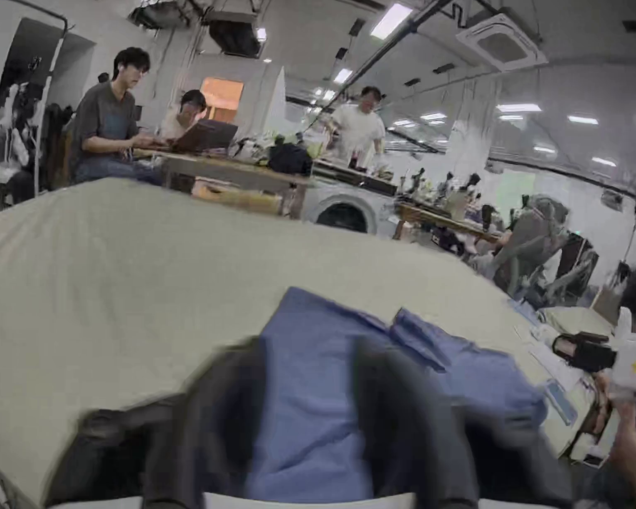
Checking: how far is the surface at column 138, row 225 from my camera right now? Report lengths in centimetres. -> Maybe 54.3 cm.
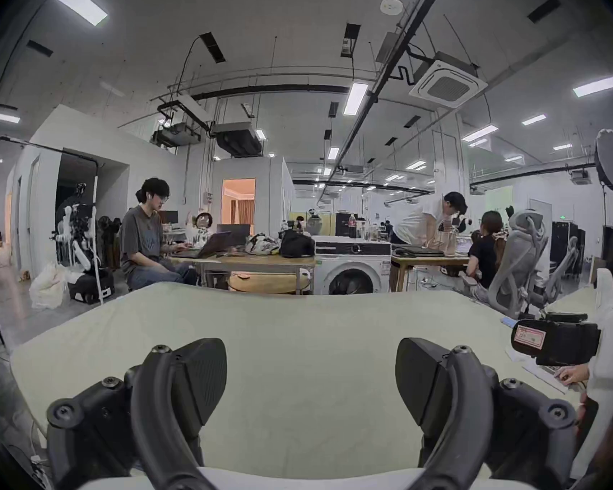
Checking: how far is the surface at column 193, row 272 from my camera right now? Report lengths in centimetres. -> Maybe 146.6 cm.
